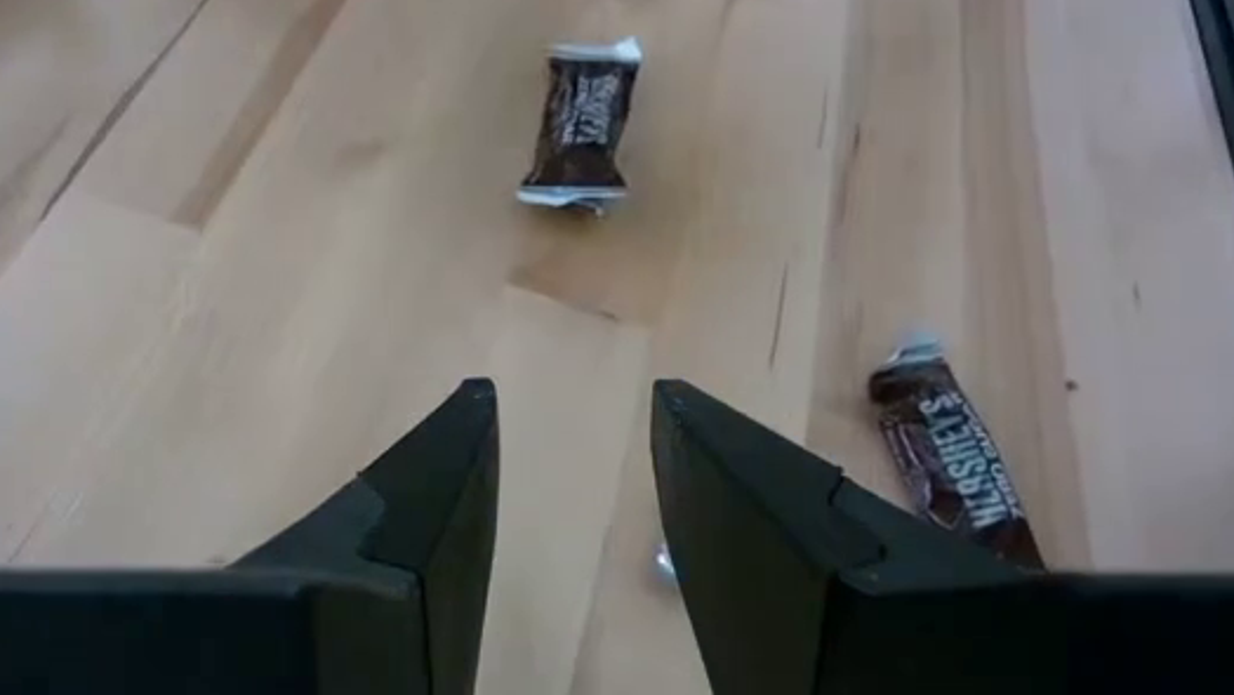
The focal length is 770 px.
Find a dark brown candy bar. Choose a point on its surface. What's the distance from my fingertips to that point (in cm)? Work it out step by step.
Where the fingertips would meet: at (579, 411), depth ≈ 11.0 cm
Dark brown candy bar: at (943, 448), depth ≈ 19.3 cm
Forward = object depth − fingertip depth = 19.3 − 11.0 = 8.3 cm
Right of the fingertips ≈ 10.1 cm
Down from the fingertips ≈ 2.5 cm
Total distance = √(forward² + right² + down²) = √(8.3² + 10.1² + 2.5²) = 13.3 cm
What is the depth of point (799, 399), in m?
0.21
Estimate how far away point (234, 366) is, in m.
0.20
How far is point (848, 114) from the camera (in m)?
0.26
